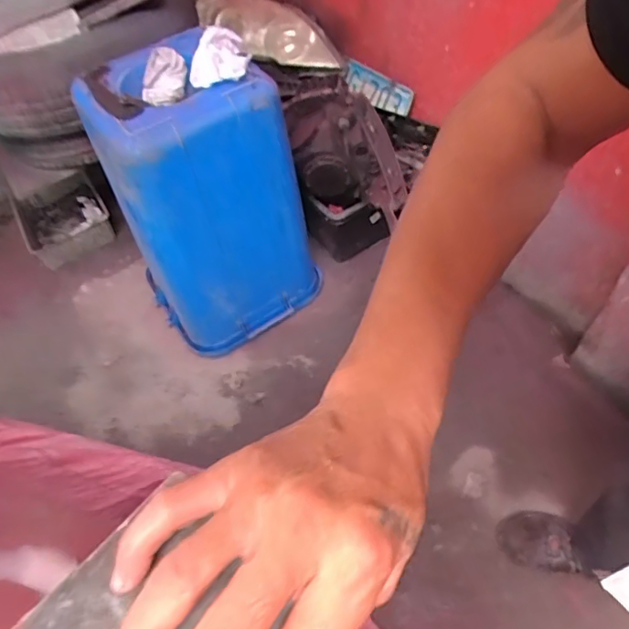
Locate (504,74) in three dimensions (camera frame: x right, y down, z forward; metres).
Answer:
(0.113, -0.143, 0.317)

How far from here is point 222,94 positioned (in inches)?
39.38

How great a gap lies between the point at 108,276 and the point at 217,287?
53.4 cm

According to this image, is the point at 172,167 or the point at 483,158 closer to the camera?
the point at 483,158

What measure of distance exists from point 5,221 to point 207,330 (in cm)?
101.7

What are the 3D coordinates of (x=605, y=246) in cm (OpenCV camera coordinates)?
(58.4, -13.7, 106.3)

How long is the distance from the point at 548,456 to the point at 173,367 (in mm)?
936

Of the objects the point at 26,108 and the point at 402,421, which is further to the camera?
the point at 26,108

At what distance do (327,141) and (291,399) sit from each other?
0.601 meters

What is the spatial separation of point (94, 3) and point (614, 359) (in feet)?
5.152

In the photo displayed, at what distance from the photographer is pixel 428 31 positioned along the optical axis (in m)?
1.162

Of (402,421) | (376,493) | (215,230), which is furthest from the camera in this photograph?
(215,230)

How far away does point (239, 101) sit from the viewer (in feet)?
3.321

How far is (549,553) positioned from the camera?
100.0 cm

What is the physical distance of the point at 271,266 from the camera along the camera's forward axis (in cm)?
134.1

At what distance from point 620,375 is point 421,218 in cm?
105.9

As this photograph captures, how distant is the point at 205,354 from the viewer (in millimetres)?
1378

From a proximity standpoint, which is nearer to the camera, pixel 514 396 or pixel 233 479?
pixel 233 479

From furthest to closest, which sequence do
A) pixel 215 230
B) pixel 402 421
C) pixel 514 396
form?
1. pixel 514 396
2. pixel 215 230
3. pixel 402 421

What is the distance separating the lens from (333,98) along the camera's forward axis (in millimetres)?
1209

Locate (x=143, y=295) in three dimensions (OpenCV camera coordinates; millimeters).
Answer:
(-482, -53, 1498)

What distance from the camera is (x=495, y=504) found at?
3.819 feet

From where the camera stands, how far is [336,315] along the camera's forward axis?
1407mm
